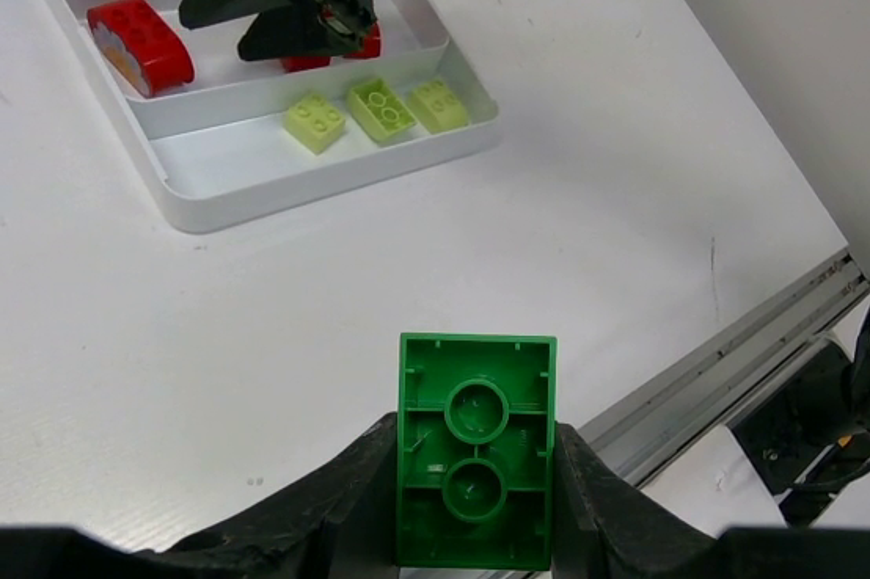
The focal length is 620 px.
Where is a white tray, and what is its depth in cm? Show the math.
Position in the image: (214, 154)
Opposite edges: (104, 106), (497, 106)
Size in pixels = 497 - 104 = 393 px
True size: about 28.1 cm
Distance = focal length * true size / size in pixels = 620 * 28.1 / 393 = 44.3 cm
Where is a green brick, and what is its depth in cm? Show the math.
Position in the image: (476, 396)
Opposite edges: (473, 567), (478, 336)
Size in pixels = sqrt((478 - 473)^2 + (567 - 336)^2) = 231 px
True size: about 4.8 cm
Distance = focal length * true size / size in pixels = 620 * 4.8 / 231 = 12.9 cm
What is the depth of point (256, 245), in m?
0.422
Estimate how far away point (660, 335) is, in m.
0.558
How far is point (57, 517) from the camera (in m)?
0.326
